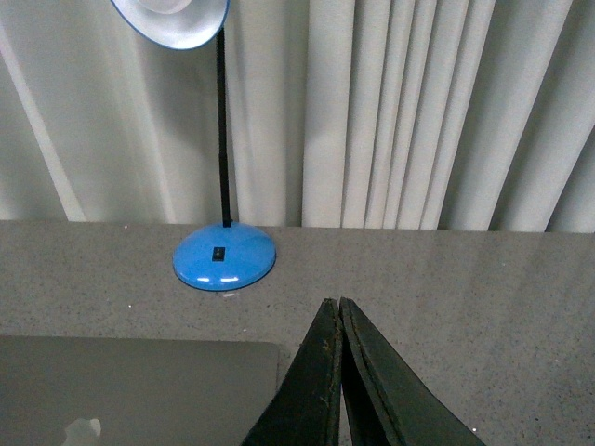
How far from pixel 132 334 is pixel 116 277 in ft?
0.36

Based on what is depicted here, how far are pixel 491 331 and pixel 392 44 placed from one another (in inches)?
13.62

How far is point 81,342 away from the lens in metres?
0.39

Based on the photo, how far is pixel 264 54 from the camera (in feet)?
1.45

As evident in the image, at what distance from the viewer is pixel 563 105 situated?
18.85 inches

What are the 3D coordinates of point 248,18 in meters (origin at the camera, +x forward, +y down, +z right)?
(0.416, -0.238, -0.056)

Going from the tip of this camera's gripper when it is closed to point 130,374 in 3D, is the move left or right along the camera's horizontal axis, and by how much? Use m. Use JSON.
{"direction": "left", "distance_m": 0.168}

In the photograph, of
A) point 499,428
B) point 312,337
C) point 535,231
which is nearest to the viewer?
point 312,337

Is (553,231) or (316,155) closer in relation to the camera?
(316,155)

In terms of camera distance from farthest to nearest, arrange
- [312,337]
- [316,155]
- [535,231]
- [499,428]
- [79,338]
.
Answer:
1. [535,231]
2. [316,155]
3. [79,338]
4. [499,428]
5. [312,337]

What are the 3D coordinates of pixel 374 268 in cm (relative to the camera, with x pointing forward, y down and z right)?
(50.1, 5.6, 10.3)

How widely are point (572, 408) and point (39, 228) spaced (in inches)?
28.42

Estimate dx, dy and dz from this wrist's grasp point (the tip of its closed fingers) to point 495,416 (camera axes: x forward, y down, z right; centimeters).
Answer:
(22.6, 14.6, 16.9)

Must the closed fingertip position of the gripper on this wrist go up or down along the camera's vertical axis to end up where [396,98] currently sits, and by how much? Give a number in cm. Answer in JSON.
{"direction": "up", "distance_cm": 18.5}

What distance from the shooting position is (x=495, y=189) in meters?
0.55

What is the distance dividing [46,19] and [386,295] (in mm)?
530

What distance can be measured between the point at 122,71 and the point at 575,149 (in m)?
0.62

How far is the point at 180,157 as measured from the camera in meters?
0.54

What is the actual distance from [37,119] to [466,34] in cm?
54.6

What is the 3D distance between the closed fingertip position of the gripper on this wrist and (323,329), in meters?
0.02

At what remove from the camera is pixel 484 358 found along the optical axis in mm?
380

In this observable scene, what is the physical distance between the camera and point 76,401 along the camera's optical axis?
328mm

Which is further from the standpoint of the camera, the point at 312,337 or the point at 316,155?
the point at 316,155

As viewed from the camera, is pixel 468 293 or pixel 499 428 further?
pixel 468 293

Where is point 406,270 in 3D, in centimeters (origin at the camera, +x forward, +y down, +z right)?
(49.8, 5.8, 14.6)

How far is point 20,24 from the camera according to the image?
0.43m

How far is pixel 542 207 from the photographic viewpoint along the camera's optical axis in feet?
1.84
